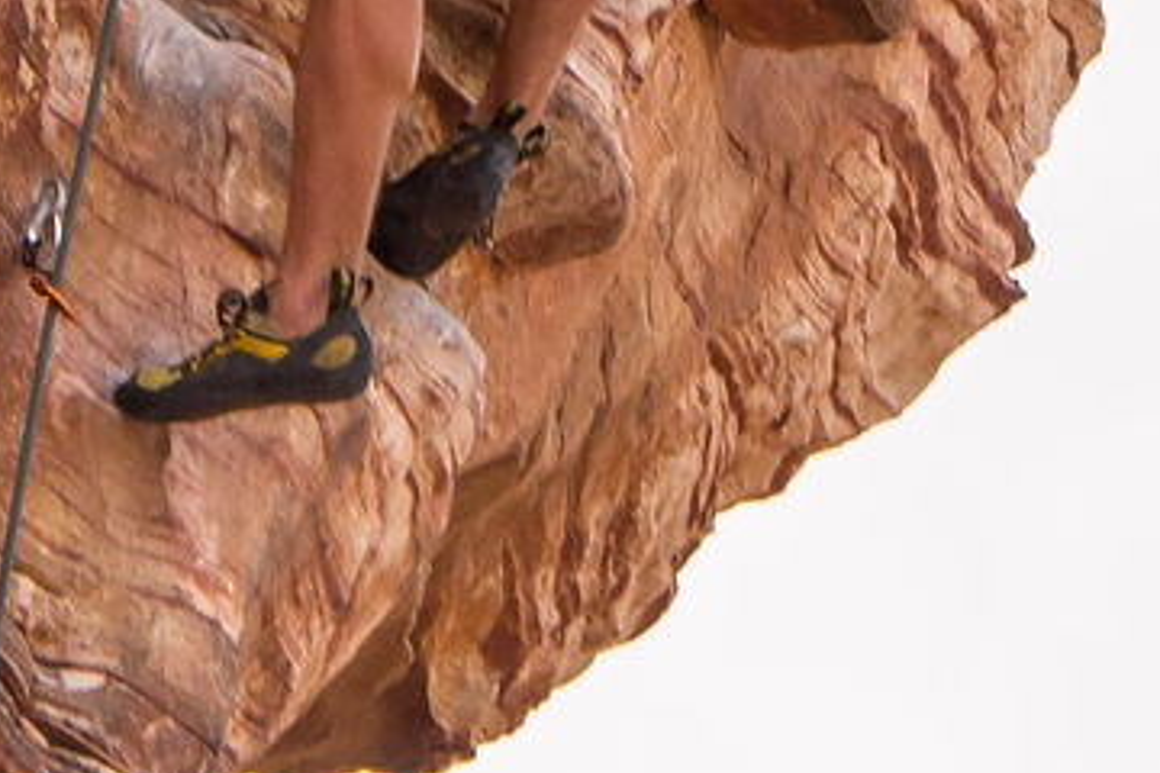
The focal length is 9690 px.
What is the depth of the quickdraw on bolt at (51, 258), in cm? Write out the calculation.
Opposite edges: (52, 172), (64, 319)
Actual size ≈ 26.7 cm
Size in the image = sqrt((64 - 52)^2 + (319 - 172)^2) = 147 px
Depth = focal length * actual size / size in the image = 9690 * 26.7 / 147 = 1760.0 cm
